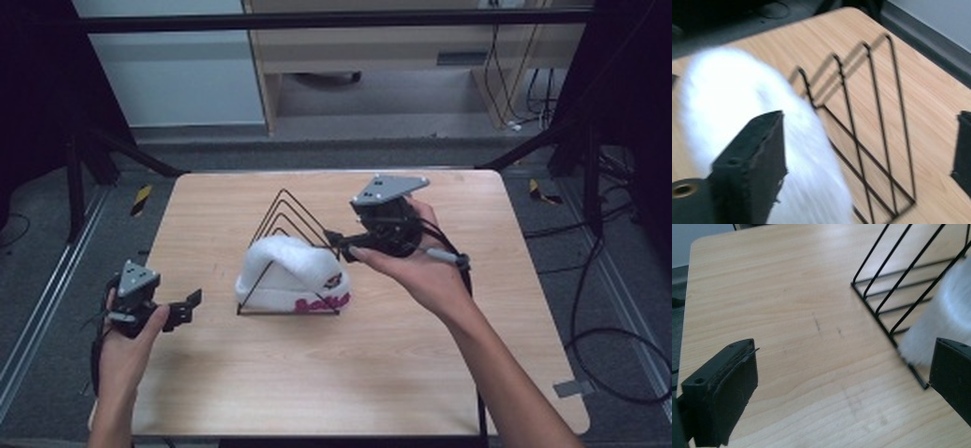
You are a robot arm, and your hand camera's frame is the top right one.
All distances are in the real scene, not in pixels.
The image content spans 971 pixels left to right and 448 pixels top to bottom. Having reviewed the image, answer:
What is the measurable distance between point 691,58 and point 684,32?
1166 millimetres

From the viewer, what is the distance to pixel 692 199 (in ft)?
0.206

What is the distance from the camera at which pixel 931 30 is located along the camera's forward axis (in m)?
1.565

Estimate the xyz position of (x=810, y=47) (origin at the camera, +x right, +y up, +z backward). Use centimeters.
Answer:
(-1.9, 11.8, -53.0)

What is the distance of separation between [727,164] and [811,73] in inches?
16.54

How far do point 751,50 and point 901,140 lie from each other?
11.93 inches

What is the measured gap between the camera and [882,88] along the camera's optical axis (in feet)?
1.516

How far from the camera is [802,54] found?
0.516 metres

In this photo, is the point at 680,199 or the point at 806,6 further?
the point at 806,6

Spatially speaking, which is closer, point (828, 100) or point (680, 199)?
point (680, 199)

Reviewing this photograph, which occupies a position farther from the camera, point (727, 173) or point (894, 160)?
point (894, 160)

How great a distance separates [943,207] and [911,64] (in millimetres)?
266

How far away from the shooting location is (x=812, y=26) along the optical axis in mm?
577

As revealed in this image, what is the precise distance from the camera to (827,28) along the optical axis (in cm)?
57.2

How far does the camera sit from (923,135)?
40.1 centimetres

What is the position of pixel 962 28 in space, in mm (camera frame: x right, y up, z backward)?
(717, 425, -1414)

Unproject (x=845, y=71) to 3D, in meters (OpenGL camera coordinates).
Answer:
(0.040, 0.069, -0.488)

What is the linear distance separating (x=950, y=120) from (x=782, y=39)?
0.328 m

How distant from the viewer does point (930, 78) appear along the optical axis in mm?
485

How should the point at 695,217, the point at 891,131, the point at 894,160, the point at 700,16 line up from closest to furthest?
the point at 695,217 → the point at 894,160 → the point at 891,131 → the point at 700,16

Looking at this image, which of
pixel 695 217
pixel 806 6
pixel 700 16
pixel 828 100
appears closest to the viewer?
pixel 695 217

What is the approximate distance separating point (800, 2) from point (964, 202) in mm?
1761

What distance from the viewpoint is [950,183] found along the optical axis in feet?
1.154
